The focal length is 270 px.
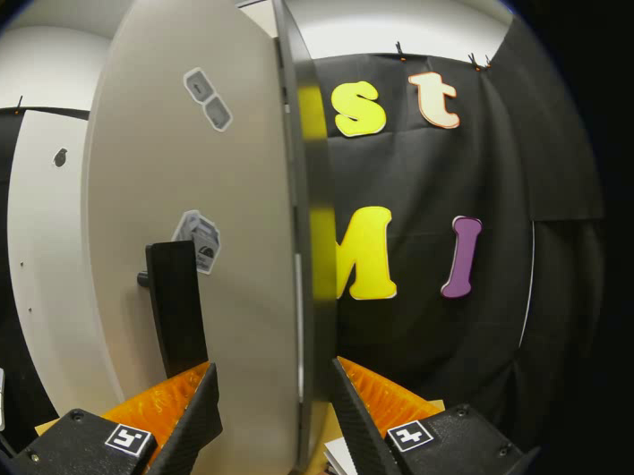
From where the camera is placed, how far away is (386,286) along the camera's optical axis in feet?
2.70

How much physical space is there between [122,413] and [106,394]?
2.043 feet

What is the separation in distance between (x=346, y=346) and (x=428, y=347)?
302mm

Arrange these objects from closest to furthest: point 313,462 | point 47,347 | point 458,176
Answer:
point 47,347, point 313,462, point 458,176

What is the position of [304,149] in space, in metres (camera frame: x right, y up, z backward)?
(-0.011, 0.129, -0.333)

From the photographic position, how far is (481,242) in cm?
75.6

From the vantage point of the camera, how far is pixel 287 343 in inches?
12.12

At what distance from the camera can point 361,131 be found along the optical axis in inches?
31.80

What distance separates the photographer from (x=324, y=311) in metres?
0.39

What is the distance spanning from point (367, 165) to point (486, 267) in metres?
0.54

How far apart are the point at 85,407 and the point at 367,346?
88.1 cm

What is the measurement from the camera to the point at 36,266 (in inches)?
11.69

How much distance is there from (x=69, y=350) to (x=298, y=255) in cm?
54.8

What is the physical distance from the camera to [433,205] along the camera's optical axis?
783 millimetres

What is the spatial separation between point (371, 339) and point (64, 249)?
930 millimetres

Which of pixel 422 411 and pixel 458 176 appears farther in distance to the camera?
pixel 458 176

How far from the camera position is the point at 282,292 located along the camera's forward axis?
30.0 cm

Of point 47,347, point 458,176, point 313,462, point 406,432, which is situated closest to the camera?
point 406,432

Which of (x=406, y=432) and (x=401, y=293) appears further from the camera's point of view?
(x=401, y=293)

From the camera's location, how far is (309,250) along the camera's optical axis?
333 millimetres

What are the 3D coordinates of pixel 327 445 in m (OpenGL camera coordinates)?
(0.052, -0.475, -0.391)

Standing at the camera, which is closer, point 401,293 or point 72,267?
point 72,267

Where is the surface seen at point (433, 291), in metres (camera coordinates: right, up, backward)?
(0.386, -0.178, -0.796)
